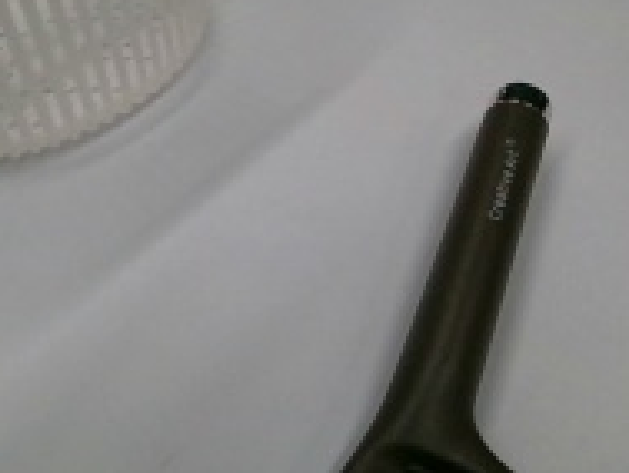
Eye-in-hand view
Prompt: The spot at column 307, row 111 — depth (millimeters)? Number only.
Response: 239

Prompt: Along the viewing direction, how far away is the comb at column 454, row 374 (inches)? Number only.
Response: 6.5

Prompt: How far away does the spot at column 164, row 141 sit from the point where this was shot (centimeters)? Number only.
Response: 23.0

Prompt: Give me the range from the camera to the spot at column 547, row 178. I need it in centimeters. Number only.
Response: 22.1

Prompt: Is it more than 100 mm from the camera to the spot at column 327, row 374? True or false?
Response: true

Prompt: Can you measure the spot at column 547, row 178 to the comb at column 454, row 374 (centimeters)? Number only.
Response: 8.4

